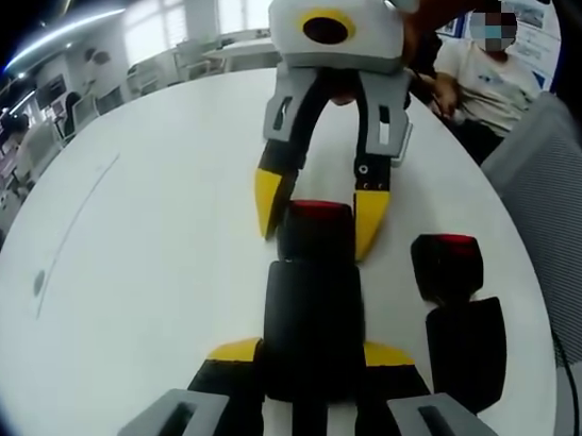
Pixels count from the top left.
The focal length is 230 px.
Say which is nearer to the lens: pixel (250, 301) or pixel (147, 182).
pixel (250, 301)
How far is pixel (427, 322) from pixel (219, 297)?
approx. 13.7 centimeters
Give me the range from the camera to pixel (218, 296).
approx. 13.7 centimeters
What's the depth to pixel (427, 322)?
approx. 11.3 centimeters
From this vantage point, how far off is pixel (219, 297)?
approx. 13.7 centimeters
